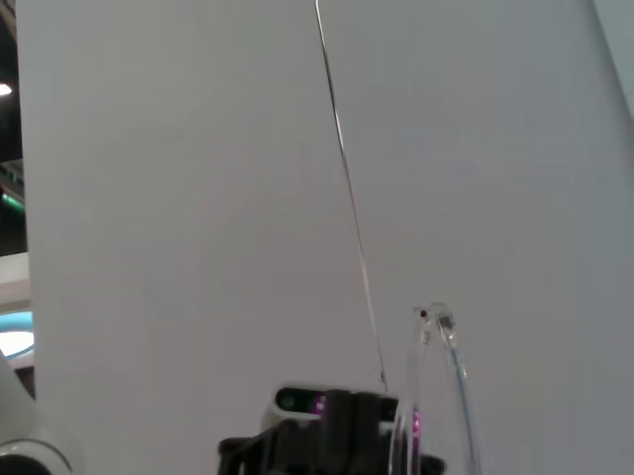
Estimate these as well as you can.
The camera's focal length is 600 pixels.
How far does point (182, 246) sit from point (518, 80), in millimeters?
480mm.

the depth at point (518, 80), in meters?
0.782m.

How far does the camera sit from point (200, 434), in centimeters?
68.0cm.

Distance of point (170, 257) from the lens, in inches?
29.3in.

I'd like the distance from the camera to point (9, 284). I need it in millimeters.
2851mm.

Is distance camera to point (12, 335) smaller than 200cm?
Nope.

